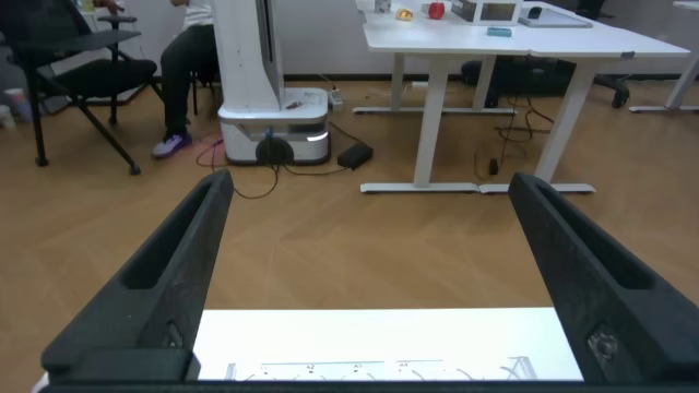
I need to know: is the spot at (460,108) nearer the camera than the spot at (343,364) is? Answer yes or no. No.
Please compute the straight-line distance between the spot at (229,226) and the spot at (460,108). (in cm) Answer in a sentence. distance from the spot at (229,226) to the spot at (460,108) is roughly 185 cm
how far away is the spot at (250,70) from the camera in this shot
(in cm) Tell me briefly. The scene depth at the spot at (250,70) is 170 cm.
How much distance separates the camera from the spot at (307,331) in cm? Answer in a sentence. The spot at (307,331) lies at roughly 37 cm from the camera.
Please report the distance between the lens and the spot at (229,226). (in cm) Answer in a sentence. In camera coordinates, the spot at (229,226) has a depth of 154 cm.
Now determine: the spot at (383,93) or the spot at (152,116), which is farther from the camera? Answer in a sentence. Of the pair the spot at (383,93) and the spot at (152,116), the one farther out is the spot at (383,93).
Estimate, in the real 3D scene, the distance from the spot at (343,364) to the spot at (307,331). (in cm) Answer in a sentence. Going straight from the spot at (343,364) to the spot at (307,331) covers 5 cm.
